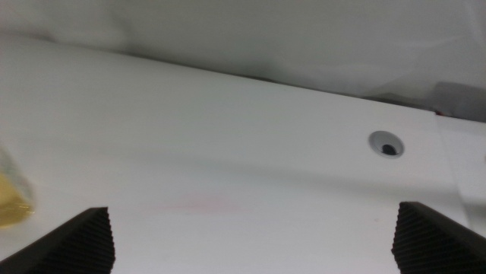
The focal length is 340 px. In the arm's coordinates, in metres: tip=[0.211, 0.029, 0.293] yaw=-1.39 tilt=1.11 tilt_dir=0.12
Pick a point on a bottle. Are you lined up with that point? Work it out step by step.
Bottle: at (23, 204)
Where the gripper would land, going straight down: below the image
Gap right in the image ≈ -0.239 m
Gap up in the image ≈ 0.168 m
Image right, in the arm's axes = (cos(yaw), sin(yaw)) = (cos(-1.39), sin(-1.39)) = (0.180, -0.984)
Image up, in the arm's axes = (-sin(yaw), cos(yaw)) = (0.984, 0.180)
Move = gap right * image right + gap up * image up = -0.239 * (0.180, -0.984) + 0.168 * (0.984, 0.180) = (0.122, 0.265) m
Target = tip + move = (0.211, 0.029) + (0.122, 0.265) = (0.333, 0.294) m
Length of the move = sqrt(0.122^2 + 0.265^2) = 0.292 m
Lined up (within 0.02 m)? 0.292 >= 0.02, so no
